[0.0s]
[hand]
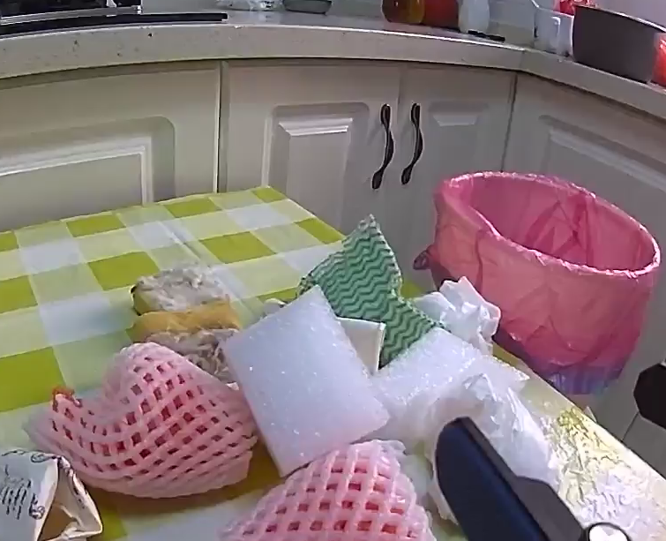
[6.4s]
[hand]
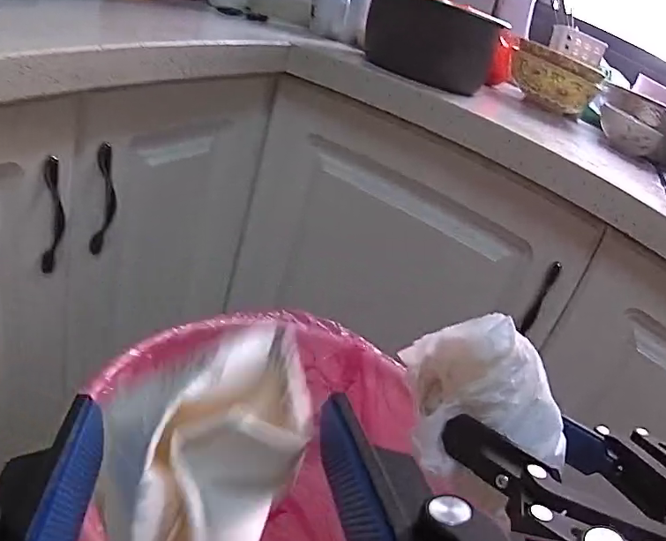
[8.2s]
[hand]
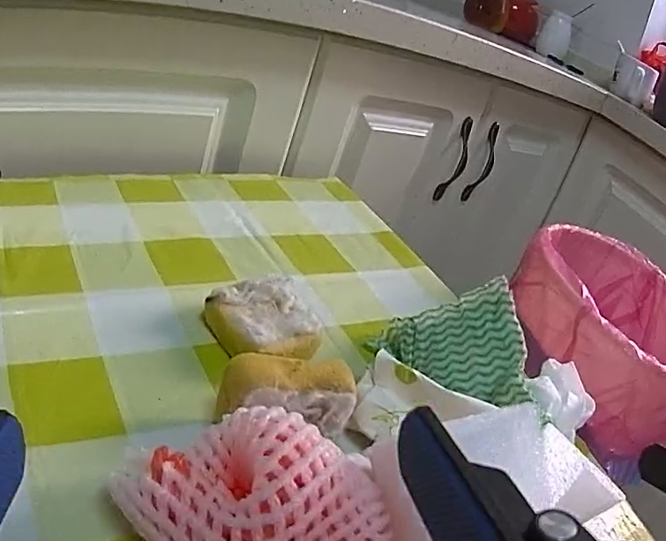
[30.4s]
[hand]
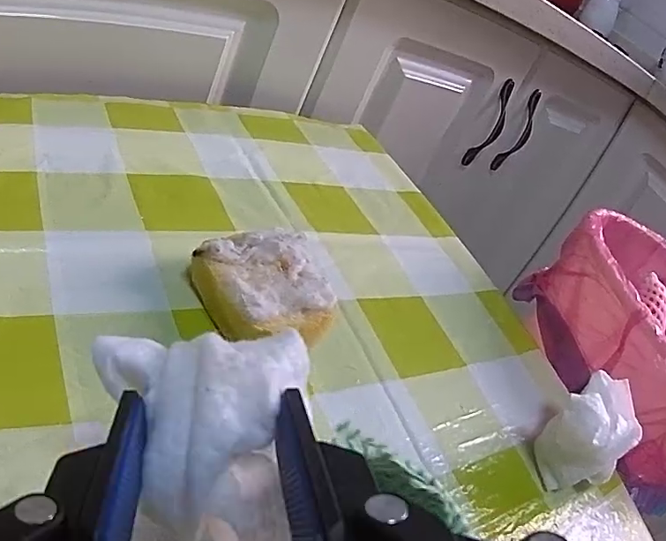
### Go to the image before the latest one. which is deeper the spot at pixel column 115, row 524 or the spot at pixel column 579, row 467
the spot at pixel column 579, row 467

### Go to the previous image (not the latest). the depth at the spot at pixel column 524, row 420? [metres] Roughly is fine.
0.21 meters

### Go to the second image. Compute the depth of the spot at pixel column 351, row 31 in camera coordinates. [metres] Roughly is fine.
0.74 meters

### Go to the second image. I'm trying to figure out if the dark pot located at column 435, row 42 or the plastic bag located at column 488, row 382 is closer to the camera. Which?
the plastic bag

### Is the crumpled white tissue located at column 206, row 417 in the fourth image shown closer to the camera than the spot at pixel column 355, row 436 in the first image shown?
yes

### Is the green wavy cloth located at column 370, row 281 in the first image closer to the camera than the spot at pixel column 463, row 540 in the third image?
no

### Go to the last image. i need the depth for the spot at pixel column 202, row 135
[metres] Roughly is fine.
0.39 meters

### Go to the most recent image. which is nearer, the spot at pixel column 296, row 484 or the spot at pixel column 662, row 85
the spot at pixel column 296, row 484

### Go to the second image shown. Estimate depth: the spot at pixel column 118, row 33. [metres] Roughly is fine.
0.46 meters

